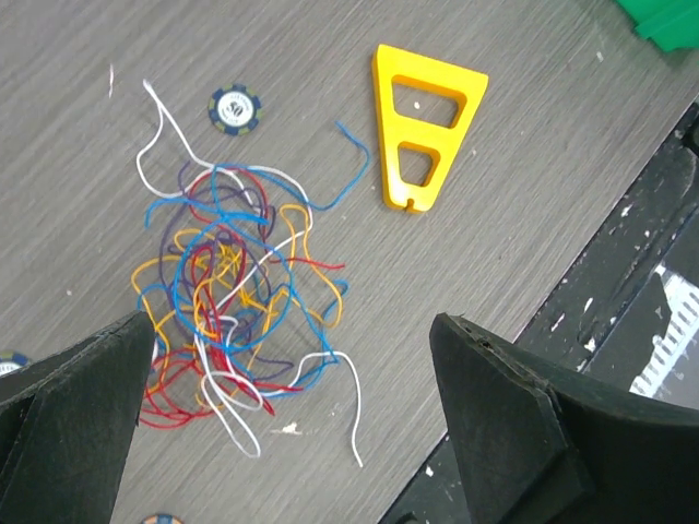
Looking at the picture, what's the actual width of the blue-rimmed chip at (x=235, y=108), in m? 0.040m
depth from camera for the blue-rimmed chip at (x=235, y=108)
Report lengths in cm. 36.3cm
